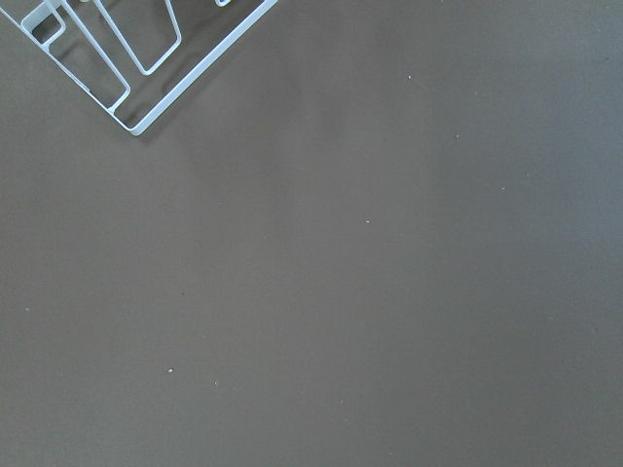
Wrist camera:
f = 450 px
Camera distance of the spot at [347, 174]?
The spot at [347, 174] sits about 38.5 centimetres away.
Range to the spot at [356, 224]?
It's roughly 38.3 centimetres from the lens.
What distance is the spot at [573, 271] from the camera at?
Somewhere near 38.9 centimetres.
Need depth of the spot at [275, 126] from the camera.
Somewhere near 38.5 centimetres.
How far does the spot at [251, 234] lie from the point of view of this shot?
Somewhere near 37.7 centimetres.
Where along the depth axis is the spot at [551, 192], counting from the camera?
That's 39.4 centimetres.
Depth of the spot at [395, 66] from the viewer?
The camera is 39.5 centimetres from the spot at [395, 66].
